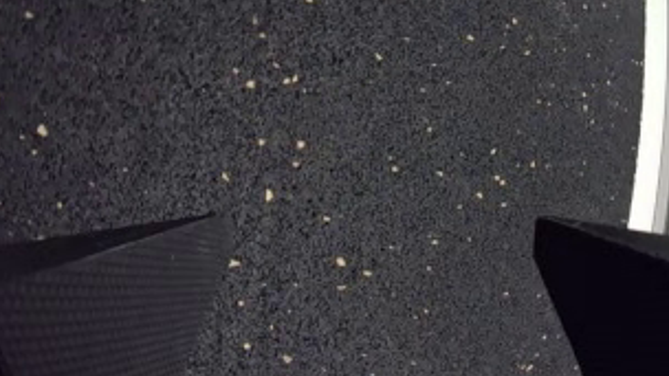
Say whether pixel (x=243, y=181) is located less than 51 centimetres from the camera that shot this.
yes

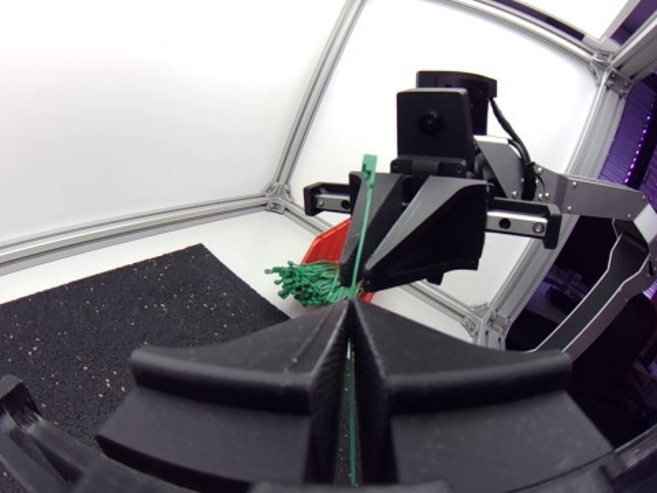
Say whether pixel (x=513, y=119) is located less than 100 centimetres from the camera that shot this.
yes

